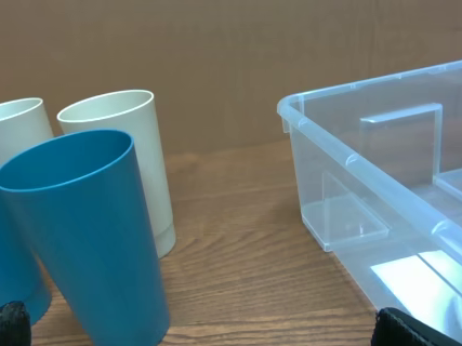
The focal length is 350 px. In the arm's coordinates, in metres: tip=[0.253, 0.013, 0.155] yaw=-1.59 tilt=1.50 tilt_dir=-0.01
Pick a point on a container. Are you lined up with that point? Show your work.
Container: at (421, 142)
Going straight down, the gripper lands: below the picture
Error right in the picture ≈ 0.236 m
Error up in the picture ≈ 0.312 m
Picture right, in the arm's axes = (cos(yaw), sin(yaw)) = (cos(-1.59), sin(-1.59)) = (-0.019, -1.000)
Picture up, in the arm's axes = (-sin(yaw), cos(yaw)) = (1.000, -0.019)
Move = error right × picture right + error up × picture up = 0.236 × (-0.019, -1.000) + 0.312 × (1.000, -0.019) = (0.308, -0.242) m
Target = tip + move = (0.253, 0.013) + (0.308, -0.242) = (0.561, -0.229) m
Distance to move = √(0.308² + (-0.242)²) = 0.392 m
Lined up (within 0.02 m)? 0.392 ≥ 0.02, so no
